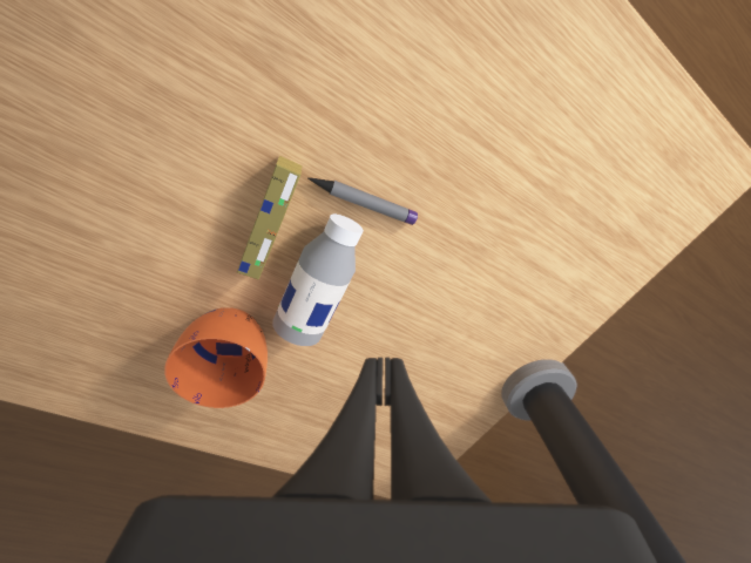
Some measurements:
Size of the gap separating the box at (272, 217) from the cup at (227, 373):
1.8 in
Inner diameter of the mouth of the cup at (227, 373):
3.2 in
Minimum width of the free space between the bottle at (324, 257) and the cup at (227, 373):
0.6 in
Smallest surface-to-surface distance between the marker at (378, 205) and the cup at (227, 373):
5.5 in
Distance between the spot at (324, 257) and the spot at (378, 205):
2.6 in
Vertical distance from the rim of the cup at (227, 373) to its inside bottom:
2.2 in
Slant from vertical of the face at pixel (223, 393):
3°
